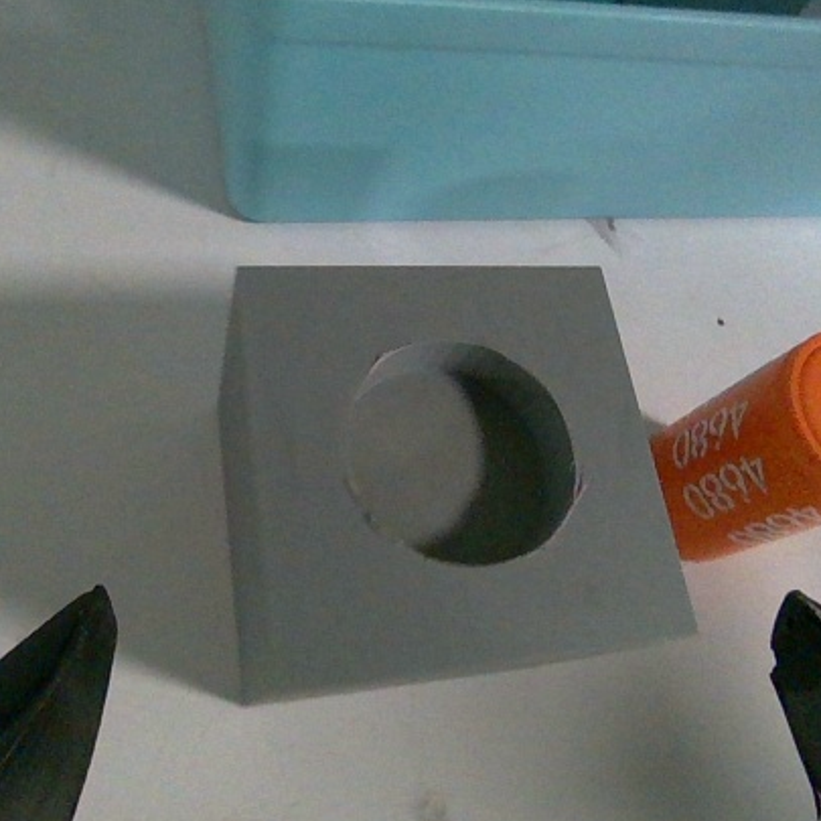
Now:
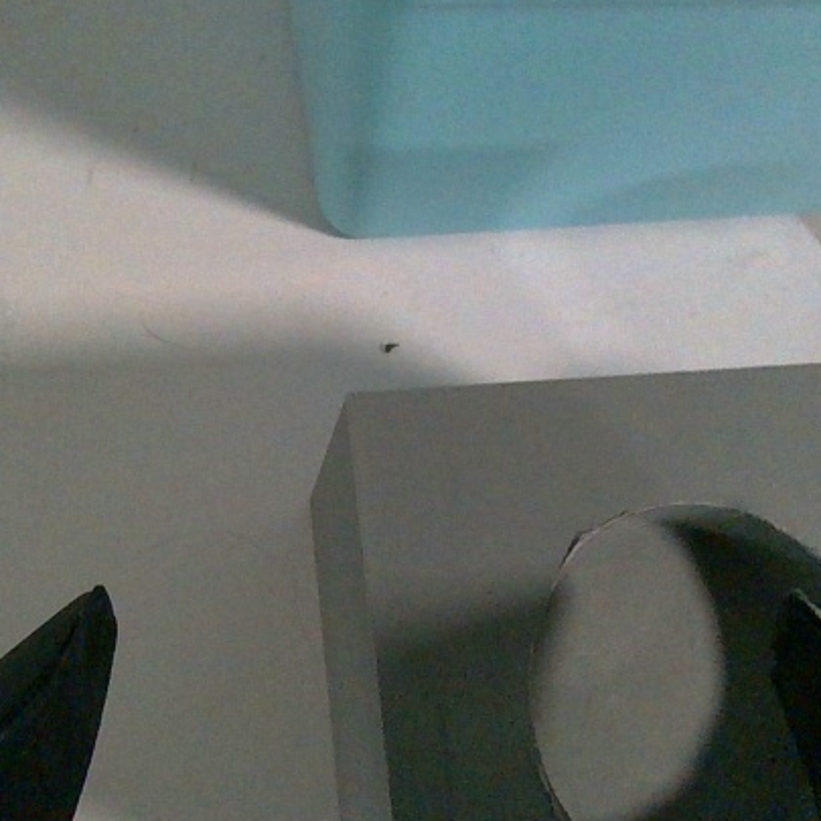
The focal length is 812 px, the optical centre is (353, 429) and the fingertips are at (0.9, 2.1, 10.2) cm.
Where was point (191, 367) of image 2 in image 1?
[128, 307]
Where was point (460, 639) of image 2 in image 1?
[304, 410]
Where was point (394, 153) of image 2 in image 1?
[276, 147]
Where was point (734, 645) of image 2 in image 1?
[491, 450]
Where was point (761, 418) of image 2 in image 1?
[500, 296]
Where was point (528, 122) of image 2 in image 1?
[369, 130]
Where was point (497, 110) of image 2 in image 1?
[346, 119]
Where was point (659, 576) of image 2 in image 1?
[443, 405]
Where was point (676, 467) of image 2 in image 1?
[444, 320]
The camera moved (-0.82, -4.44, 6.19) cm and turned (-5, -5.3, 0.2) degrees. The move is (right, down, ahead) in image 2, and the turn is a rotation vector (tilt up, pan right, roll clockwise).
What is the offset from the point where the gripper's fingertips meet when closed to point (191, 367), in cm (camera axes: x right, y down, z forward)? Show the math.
Match in image 1: (128, 307)
Lens distortion: small
Corrected for the turn = (128, 307) rotated by (5, 5.3, -0.2) degrees = (204, 237)
Shift in y = 237 - 367 = -130 px
Pixels from centre = 237 - 429 = -192 px
Depth = (focal length * move down - pixels from centre * move ahead) / shift = (812 * (-4.44) - (-192) * 6.19) / (-130) = (-3605.28 - (-1188.48)) / (-130) = -2416.8 / (-130) = 18.6 cm
Right of the camera = (x - centre x) * depth / focal length = (191 - 353) * 18.6 / 812 = -3.7 cm
Down from the camera = (y - centre y) * depth / focal length = (367 - 429) * 18.6 / 812 = -1.4 cm
Offset = (right, down, depth) - fingertips = (-3.7, -1.4, 18.6) - (0.9, 2.1, 10.2) = (-4.6, -3.5, 8.4) cm
Between the fingers? no
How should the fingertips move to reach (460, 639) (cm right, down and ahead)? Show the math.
Match in image 1: (304, 410)
Lens distortion: small
Corrected for the turn = (304, 410) rotated by (5, 5.3, -0.2) degrees = (379, 339)
Shift in y = 339 - 639 = -300 px
Pixels from centre = 339 - 429 = -90 px
Depth = (focal length * move down - pixels from centre * move ahead) / shift = (812 * (-4.44) - (-90) * 6.19) / (-300) = (-3605.28 - (-557.1)) / (-300) = -3048.18 / (-300) = 10.2 cm
Right of the camera = (x - centre x) * depth / focal length = (460 - 353) * 10.2 / 812 = 1.3 cm
Down from the camera = (y - centre y) * depth / focal length = (639 - 429) * 10.2 / 812 = 2.6 cm
Offset = (right, down, depth) - fingertips = (1.3, 2.6, 10.2) - (0.9, 2.1, 10.2) = (0.4, 0.5, 0.0) cm
Between the fingers? yes
